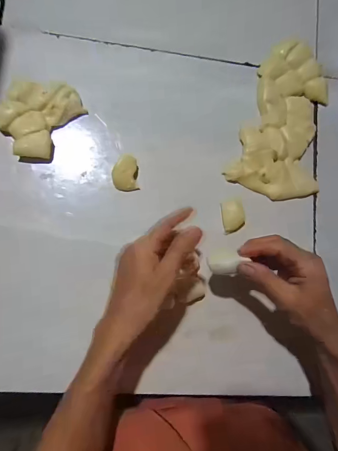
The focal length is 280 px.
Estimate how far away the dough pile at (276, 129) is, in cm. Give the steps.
Opposite edges: (308, 45), (259, 193)
Real size ≈ 24.6 cm
Size in pixels = √((308 - 259)² + (193 - 45)²) = 156 px
Distance from the camera = focal length × real size / size in pixels = 280 × 24.6 / 156 = 44.2 cm
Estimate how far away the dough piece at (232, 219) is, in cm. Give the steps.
Opposite edges: (232, 199), (232, 233)
Real size ≈ 4.8 cm
Size in pixels = 233 - 199 = 34 px
Distance from the camera = focal length × real size / size in pixels = 280 × 4.8 / 34 = 39.5 cm
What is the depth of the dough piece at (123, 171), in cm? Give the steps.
Opposite edges: (126, 154), (126, 192)
Real size ≈ 5.2 cm
Size in pixels = 192 - 154 = 38 px
Distance from the camera = focal length × real size / size in pixels = 280 × 5.2 / 38 = 38.3 cm
